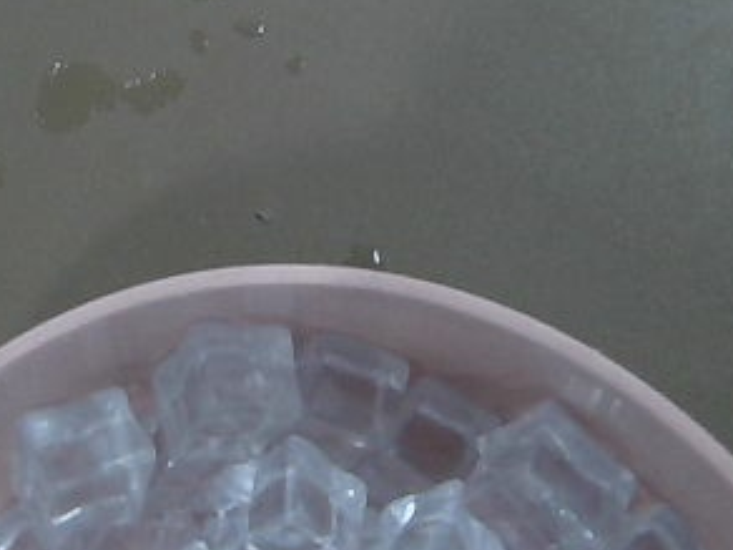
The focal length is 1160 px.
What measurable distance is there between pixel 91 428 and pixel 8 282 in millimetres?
91

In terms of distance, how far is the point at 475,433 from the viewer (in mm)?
236

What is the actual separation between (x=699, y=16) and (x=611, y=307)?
0.266 ft

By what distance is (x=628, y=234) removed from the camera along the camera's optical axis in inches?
11.94

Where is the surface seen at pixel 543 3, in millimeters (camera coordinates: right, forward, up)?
(48, 313, 73)

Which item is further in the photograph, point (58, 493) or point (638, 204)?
point (638, 204)

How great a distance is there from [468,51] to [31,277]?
0.133 metres

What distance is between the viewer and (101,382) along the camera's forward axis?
23.3cm

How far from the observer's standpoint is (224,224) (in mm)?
310

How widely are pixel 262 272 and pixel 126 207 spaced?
0.113 meters

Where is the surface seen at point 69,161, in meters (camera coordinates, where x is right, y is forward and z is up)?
(-0.082, 0.315, 0.031)

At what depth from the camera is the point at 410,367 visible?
234 millimetres

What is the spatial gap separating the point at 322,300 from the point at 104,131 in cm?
12.8

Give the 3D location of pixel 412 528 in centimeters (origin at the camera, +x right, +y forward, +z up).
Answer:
(0.9, 23.6, -4.9)

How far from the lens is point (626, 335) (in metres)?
0.300

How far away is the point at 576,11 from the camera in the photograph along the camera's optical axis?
12.31 inches

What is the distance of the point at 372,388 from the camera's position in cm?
23.9

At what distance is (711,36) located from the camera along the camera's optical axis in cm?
30.9

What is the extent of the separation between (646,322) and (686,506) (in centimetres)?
9.0

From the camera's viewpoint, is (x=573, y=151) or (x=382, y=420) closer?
(x=382, y=420)
